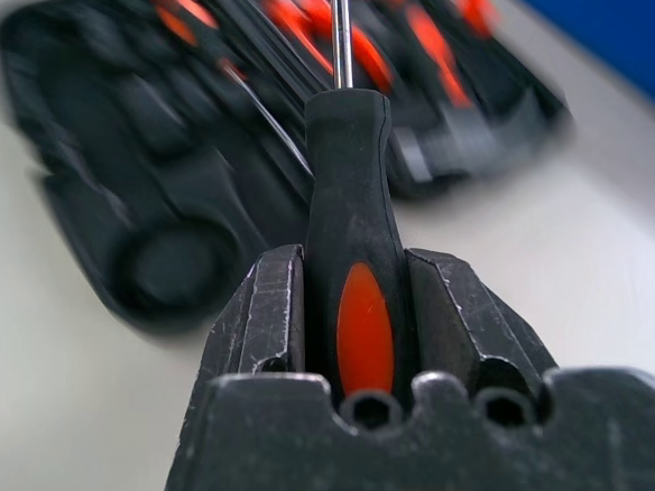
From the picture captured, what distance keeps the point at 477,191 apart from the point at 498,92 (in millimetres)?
71

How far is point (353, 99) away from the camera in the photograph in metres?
0.108

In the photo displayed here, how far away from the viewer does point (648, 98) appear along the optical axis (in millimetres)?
300

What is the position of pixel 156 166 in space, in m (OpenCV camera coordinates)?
(-0.084, -0.039, 0.216)

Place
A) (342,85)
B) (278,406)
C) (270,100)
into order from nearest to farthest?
(278,406)
(342,85)
(270,100)

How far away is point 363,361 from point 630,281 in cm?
20.5

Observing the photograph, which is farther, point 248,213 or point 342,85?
point 248,213

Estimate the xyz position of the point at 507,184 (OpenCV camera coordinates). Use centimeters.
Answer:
(10.0, -3.4, 24.7)

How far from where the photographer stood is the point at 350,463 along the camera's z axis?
0.046 m

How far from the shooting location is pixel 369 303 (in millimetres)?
86

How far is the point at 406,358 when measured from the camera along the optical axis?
85 millimetres

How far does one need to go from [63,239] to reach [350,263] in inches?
6.47

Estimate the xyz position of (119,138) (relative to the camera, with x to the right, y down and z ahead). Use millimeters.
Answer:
(-105, -54, 221)

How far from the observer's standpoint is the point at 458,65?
272mm

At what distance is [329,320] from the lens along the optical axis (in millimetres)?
87

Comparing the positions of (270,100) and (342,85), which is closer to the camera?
(342,85)

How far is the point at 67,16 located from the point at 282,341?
284mm

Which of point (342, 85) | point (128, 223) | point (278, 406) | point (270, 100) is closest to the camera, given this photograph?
point (278, 406)

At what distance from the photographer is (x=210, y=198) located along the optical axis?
207 mm

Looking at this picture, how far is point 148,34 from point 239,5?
5.8 cm

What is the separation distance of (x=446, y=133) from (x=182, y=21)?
17.1cm

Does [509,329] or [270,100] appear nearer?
[509,329]

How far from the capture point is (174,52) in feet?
0.837
